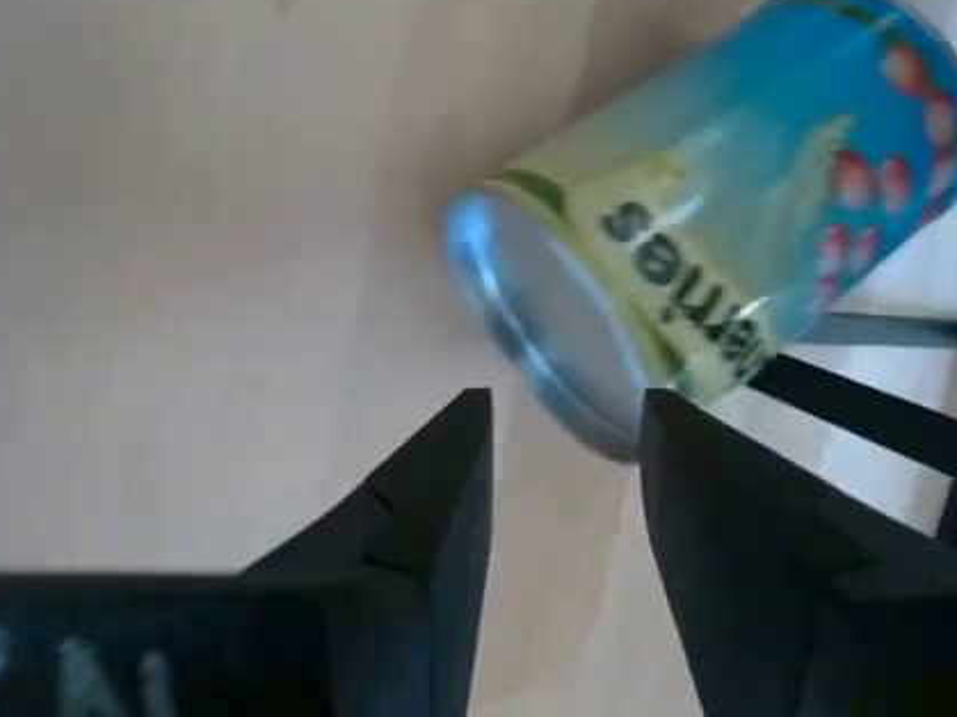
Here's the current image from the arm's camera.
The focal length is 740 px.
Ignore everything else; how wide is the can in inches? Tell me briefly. Somewhere near 2.1 inches.
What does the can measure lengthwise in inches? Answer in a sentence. I make the can about 4.3 inches.
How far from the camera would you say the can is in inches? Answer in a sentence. The camera is 4.7 inches from the can.
